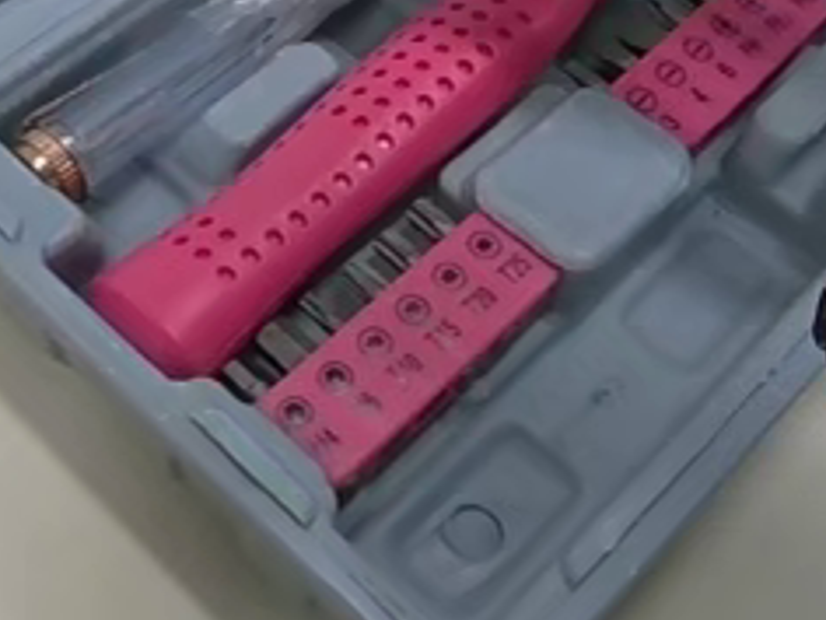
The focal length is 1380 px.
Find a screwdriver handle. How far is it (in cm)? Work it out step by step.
Location: (197, 292)
Endpoints: (320, 100), (407, 196)
Apparent span = √((407 − 320)² + (196 − 100)²) = 130 px
Physical span ≈ 1.9 cm
Depth = focal length × physical span / apparent span = 1380 × 1.9 / 130 = 20.2 cm
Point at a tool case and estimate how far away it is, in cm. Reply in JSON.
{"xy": [491, 544], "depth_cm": 18.1}
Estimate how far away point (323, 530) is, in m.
0.168
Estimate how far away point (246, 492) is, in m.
0.173
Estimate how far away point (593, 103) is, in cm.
20.9
